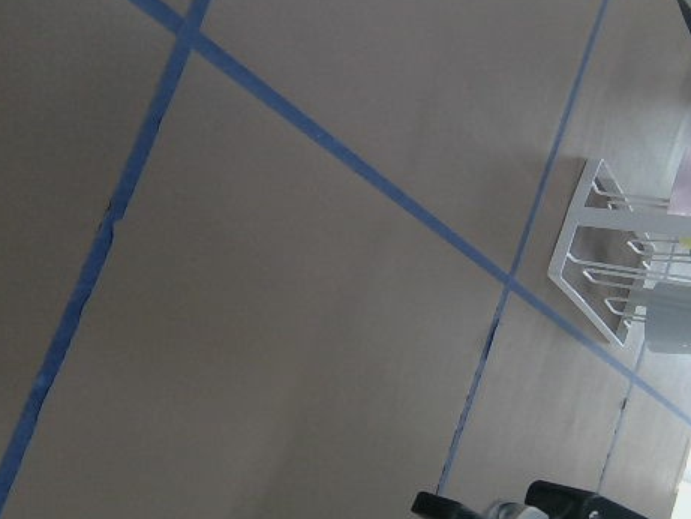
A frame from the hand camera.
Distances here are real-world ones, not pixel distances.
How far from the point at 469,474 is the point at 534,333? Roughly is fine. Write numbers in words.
Fifteen centimetres

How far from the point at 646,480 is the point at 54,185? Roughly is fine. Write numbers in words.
One hundred four centimetres

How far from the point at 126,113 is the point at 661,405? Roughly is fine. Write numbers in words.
Ninety-seven centimetres

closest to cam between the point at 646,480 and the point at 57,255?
The point at 57,255

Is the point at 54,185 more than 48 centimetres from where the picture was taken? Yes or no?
No

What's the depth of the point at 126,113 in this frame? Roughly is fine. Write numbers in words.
Thirty-four centimetres

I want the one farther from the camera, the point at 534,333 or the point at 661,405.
The point at 661,405

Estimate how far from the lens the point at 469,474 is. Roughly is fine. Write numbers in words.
Sixty-five centimetres

